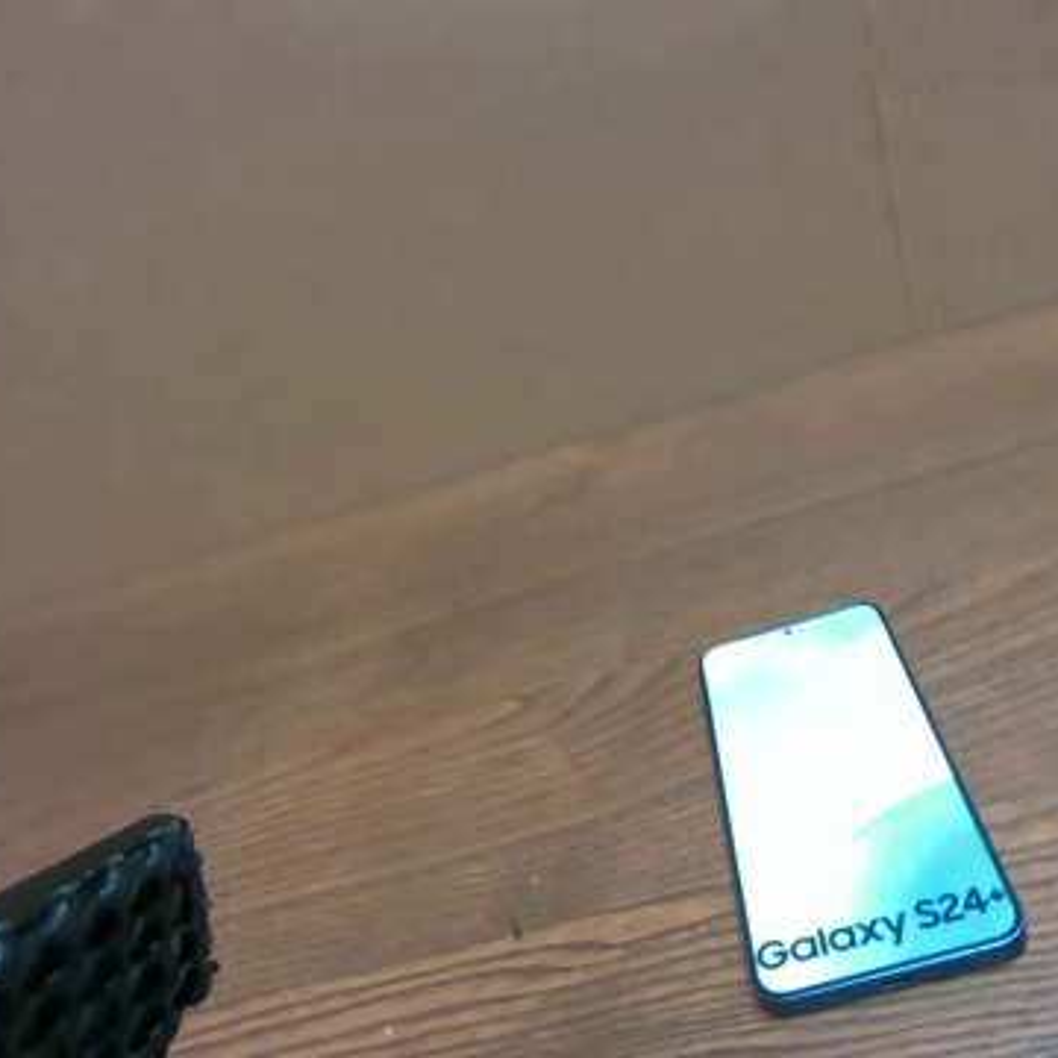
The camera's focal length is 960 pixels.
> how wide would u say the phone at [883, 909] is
Best guess: 0.073 m.
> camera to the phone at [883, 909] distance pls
0.265 m.
